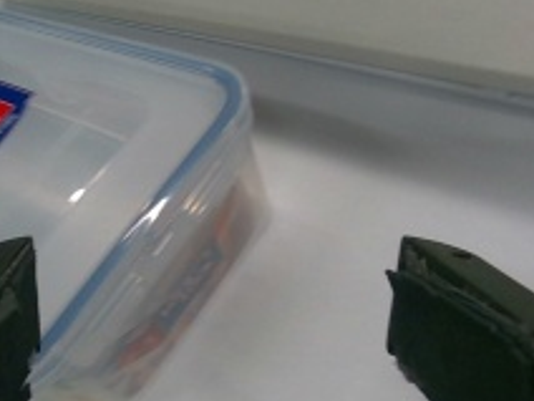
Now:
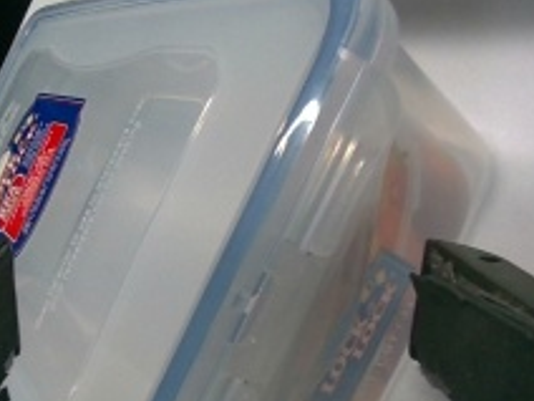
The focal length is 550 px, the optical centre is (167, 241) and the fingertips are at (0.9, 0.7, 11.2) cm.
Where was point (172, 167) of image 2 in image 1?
[106, 159]
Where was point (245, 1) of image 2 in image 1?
[172, 74]
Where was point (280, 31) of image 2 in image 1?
[194, 99]
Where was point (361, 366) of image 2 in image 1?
[182, 307]
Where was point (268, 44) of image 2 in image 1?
[185, 103]
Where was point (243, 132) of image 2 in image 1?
[159, 152]
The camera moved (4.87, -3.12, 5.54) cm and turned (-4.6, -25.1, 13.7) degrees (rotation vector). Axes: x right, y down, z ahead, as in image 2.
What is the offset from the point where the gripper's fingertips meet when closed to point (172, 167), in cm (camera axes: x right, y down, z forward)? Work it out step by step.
Same point in image 1: (106, 159)
Lens distortion: small
Without the rotation = (106, 159) rotated by (4.6, 25.1, -13.7) degrees = (327, 96)
Disparity in x = 327 − 172 = 155 px
Pixels from centre = 327 − 167 = 160 px
Depth = (focal length × move right − pixels from centre × move ahead) / disparity = (550 × 4.87 − 160 × 5.54) / 155 = (2678.5 − 886.4) / 155 = 1792.1 / 155 = 11.6 cm
Right of the camera = (x − centre x) × depth / focal length = (172 − 167) × 11.6 / 550 = 0.1 cm
Down from the camera = (y − centre y) × depth / focal length = (167 − 241) × 11.6 / 550 = -1.6 cm
Offset = (right, down, depth) − fingertips = (0.1, -1.6, 11.6) − (0.9, 0.7, 11.2) = (-0.8, -2.3, 0.4) cm
If I closed now, would that point be between the fingertips? no
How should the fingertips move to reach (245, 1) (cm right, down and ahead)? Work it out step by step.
Same point in image 1: (172, 74)
Lens distortion: small
Without the rotation = (172, 74) rotated by (4.6, 25.1, -13.7) degrees = (379, -21)
Disparity in x = 379 − 245 = 134 px
Pixels from centre = 379 − 167 = 212 px
Depth = (focal length × move right − pixels from centre × move ahead) / disparity = (550 × 4.87 − 212 × 5.54) / 134 = (2678.5 − 1174.48) / 134 = 1504.02 / 134 = 11.2 cm
Right of the camera = (x − centre x) × depth / focal length = (245 − 167) × 11.2 / 550 = 1.6 cm
Down from the camera = (y − centre y) × depth / focal length = (1 − 241) × 11.2 / 550 = -4.9 cm
Offset = (right, down, depth) − fingertips = (1.6, -4.9, 11.2) − (0.9, 0.7, 11.2) = (0.7, -5.6, 0.0) cm
If I closed now, would that point be between the fingertips? no
